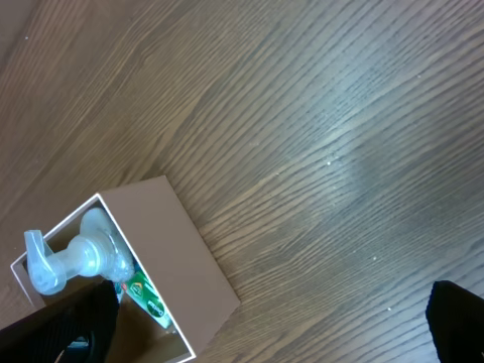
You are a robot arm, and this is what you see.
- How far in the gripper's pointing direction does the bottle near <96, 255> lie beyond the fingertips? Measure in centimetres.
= 18
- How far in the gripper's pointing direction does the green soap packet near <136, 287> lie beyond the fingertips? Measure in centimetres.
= 26
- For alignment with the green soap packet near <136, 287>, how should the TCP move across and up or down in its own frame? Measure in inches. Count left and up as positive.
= [7, -9]
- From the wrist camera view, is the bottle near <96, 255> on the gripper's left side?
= Yes
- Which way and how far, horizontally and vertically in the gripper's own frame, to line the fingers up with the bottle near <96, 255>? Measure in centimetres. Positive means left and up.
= [16, -12]
